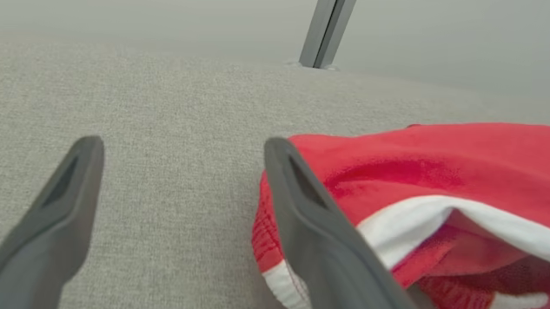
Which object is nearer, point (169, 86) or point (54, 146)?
point (54, 146)

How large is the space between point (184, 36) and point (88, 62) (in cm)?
35.9

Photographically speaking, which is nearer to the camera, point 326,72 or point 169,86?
point 169,86

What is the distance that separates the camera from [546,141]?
0.881ft

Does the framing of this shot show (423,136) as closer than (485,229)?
No

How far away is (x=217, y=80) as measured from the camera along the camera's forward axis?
14.67 inches

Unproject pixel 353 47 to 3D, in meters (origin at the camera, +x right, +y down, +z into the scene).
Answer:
(0.136, -0.190, 0.776)

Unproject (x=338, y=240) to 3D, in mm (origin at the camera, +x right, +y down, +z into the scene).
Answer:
(11, 15, 78)

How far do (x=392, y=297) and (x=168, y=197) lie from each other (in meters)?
0.18

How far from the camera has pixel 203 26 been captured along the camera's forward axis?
27.10 inches

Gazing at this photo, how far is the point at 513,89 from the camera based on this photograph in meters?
0.88

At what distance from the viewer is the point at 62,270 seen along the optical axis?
74 millimetres

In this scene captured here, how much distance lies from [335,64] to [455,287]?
0.62 meters

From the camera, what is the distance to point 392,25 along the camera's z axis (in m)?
0.76

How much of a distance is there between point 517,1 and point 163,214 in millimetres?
775

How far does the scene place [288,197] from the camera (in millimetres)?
88

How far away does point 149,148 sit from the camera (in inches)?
10.40

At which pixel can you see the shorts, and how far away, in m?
(476,167), 0.207 m
